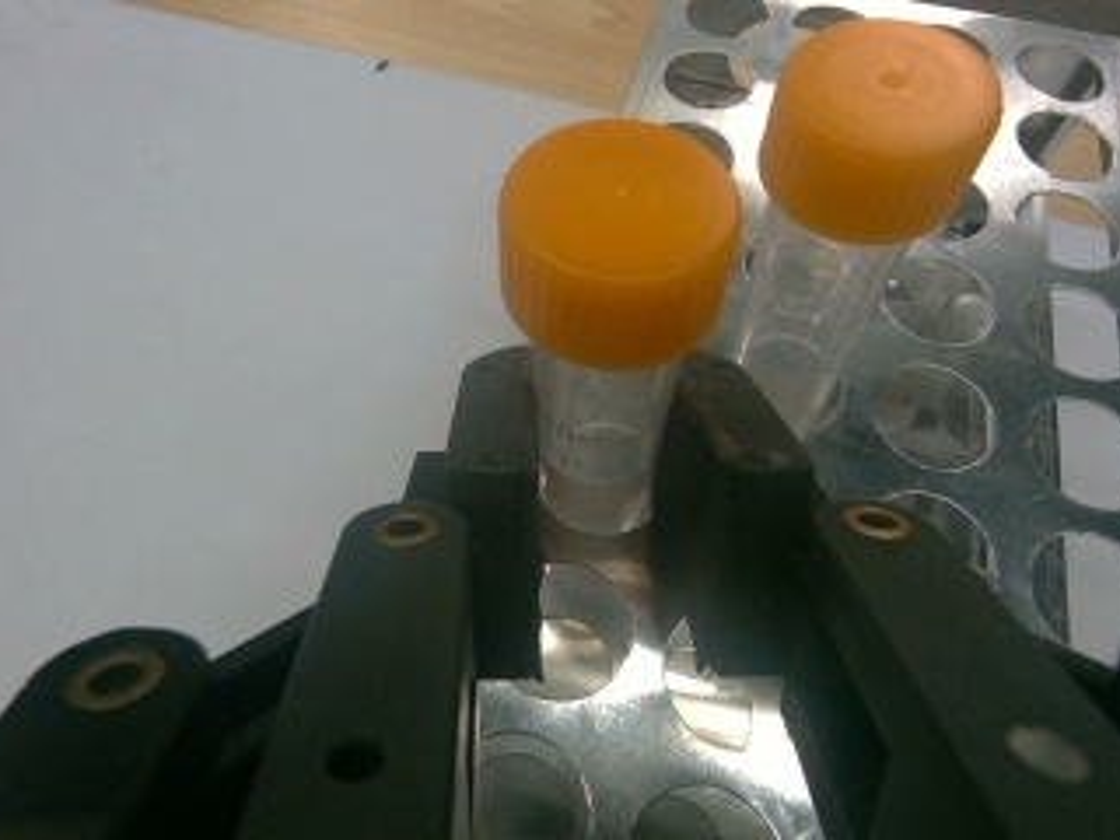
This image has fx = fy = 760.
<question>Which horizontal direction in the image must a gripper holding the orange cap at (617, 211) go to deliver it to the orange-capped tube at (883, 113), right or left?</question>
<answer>right</answer>
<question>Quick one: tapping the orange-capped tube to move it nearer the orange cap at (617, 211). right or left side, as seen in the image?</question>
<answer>right</answer>
